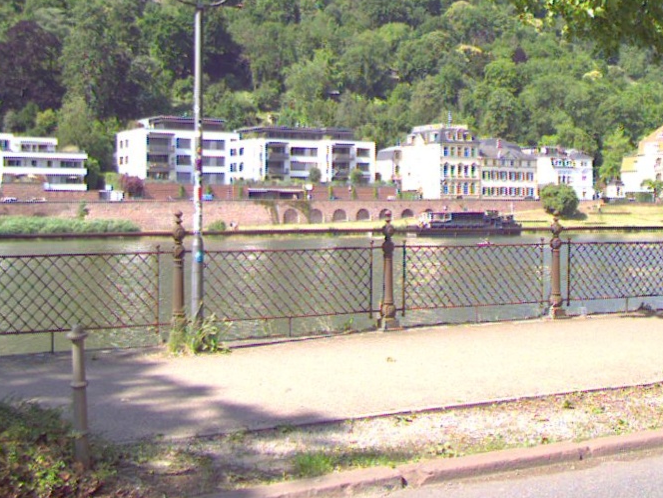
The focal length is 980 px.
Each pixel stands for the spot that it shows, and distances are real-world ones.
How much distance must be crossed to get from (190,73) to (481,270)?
174 inches

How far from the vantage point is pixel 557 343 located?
9.99 m

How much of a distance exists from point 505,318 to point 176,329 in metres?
3.97

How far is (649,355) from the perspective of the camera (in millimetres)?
9377

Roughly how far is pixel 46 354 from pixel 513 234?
5.81 meters

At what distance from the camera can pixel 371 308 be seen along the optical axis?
442 inches

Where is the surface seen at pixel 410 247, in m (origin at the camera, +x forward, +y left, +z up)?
(11.28, -0.91, 0.02)

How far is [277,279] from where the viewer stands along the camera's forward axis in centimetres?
1059

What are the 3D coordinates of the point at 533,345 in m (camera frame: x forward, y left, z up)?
(9.77, -2.01, -0.91)

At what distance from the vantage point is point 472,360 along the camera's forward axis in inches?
351

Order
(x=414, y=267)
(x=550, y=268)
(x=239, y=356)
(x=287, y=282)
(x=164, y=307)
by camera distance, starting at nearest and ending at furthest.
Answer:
(x=239, y=356) < (x=164, y=307) < (x=287, y=282) < (x=414, y=267) < (x=550, y=268)

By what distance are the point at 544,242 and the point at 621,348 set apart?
2.69 m

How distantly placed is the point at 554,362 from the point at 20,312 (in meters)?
4.95

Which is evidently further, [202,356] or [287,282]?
[287,282]

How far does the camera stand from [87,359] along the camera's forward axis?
877 centimetres

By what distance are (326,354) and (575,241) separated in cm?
479

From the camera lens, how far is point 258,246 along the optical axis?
10.4m

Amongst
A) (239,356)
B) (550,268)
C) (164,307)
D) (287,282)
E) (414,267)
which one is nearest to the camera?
(239,356)

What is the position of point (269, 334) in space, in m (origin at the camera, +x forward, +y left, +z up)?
(10.16, 0.64, -0.84)

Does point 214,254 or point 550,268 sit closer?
point 214,254

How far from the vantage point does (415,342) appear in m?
9.92

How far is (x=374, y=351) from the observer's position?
922 cm

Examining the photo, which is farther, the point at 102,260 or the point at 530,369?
the point at 102,260
